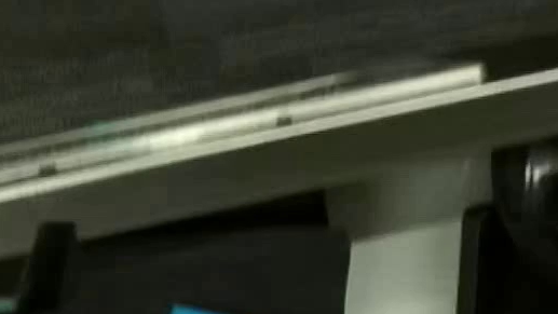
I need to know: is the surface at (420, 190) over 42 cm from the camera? No
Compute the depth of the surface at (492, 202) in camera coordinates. Approximately 31.4 cm
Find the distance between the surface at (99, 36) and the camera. Approximately 124.6 cm
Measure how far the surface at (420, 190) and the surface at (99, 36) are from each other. Approximately 101.2 cm
